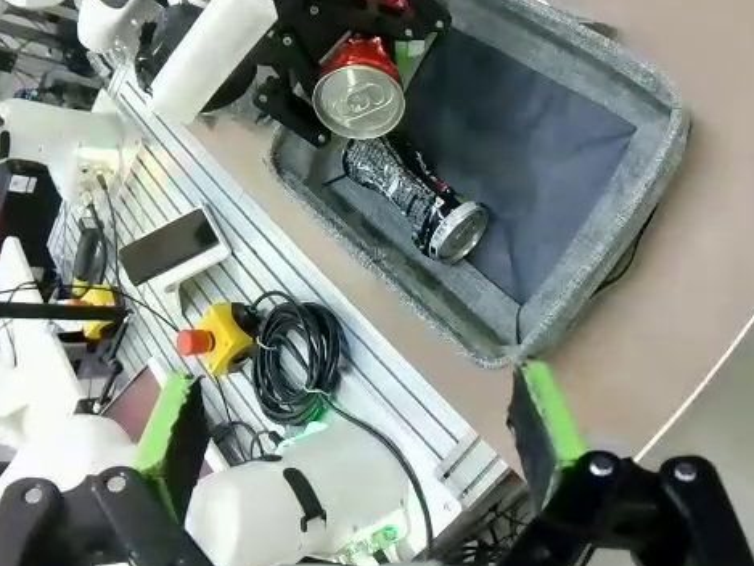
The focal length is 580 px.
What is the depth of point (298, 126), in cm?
38.2
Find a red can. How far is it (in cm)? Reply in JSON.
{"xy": [360, 94], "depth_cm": 33.0}
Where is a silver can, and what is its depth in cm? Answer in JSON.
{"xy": [413, 198], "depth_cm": 45.4}
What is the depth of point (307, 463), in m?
0.567
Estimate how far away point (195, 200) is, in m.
0.929
